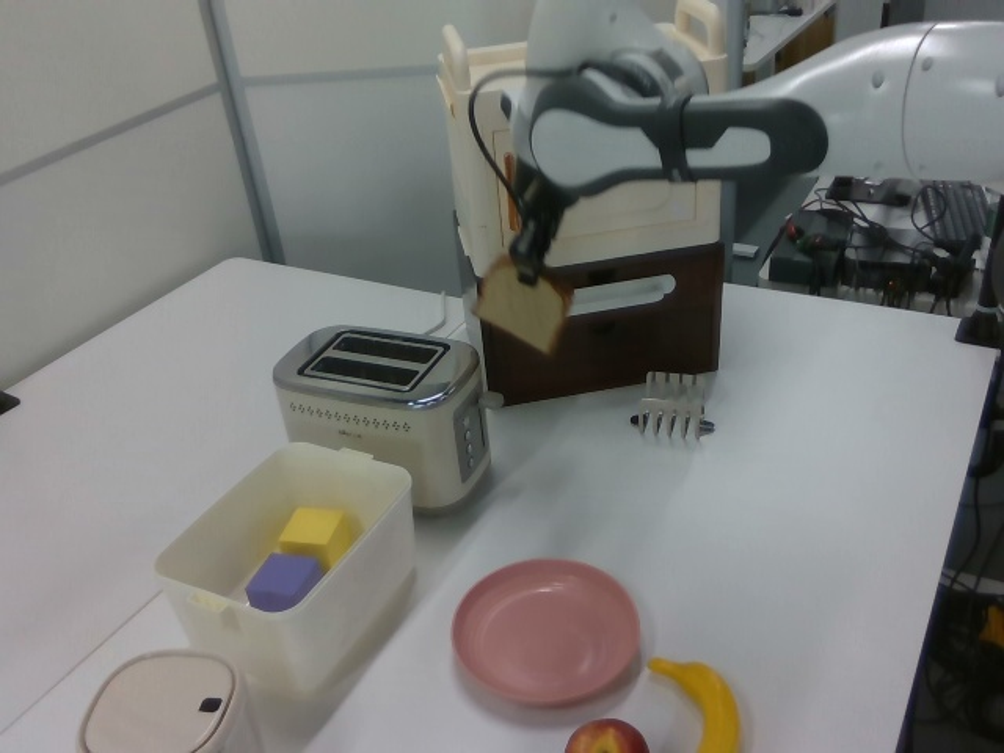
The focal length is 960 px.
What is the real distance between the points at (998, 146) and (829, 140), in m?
0.111
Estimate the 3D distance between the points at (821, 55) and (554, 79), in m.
0.256
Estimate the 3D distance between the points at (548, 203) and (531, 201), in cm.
1.9
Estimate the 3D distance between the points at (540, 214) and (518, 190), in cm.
3.3
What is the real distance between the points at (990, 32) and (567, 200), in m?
0.440
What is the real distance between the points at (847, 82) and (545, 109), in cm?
24.1
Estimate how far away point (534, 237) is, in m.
1.031
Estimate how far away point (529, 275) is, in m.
1.084
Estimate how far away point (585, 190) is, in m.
0.821
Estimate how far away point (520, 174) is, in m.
0.985
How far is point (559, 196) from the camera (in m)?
0.981
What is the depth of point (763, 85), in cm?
70.8
